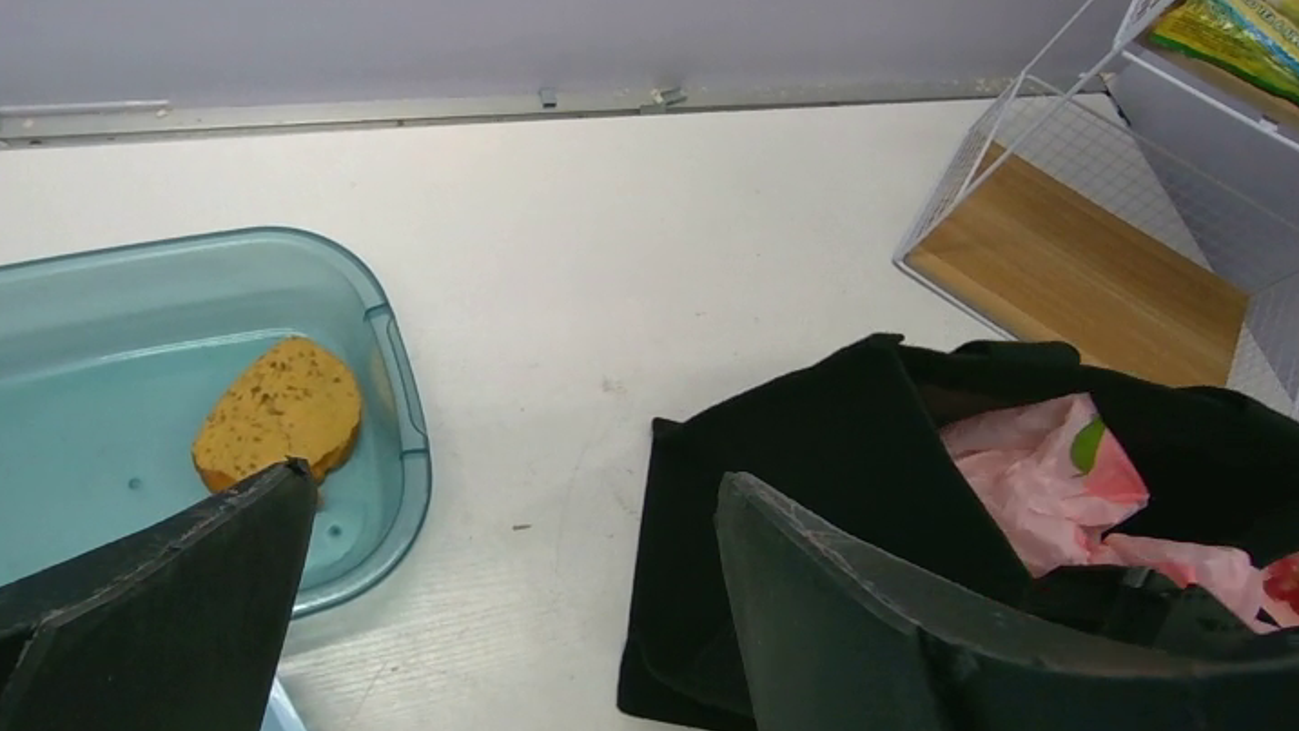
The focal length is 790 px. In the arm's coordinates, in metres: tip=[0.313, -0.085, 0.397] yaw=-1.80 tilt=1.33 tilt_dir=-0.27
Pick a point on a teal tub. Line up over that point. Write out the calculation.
Teal tub: pixel (390, 367)
Where the gripper would land: (430, 677)
Offset right in the picture ~ -0.040 m
Offset up in the picture ~ 0.175 m
Picture right, in the arm's axes = (cos(yaw), sin(yaw)) = (cos(-1.80), sin(-1.80)) = (-0.227, -0.974)
Picture up, in the arm's axes = (-sin(yaw), cos(yaw)) = (0.974, -0.227)
Move = offset right * picture right + offset up * picture up = -0.040 * (-0.227, -0.974) + 0.175 * (0.974, -0.227) = (0.180, -0.001) m
Goal = tip + move = (0.313, -0.085) + (0.180, -0.001) = (0.493, -0.086) m
Length of the move = sqrt(0.180**2 + (-0.001)**2) = 0.180 m
Lined up before moving (within 0.02 m)? 0.180 >= 0.02, so no
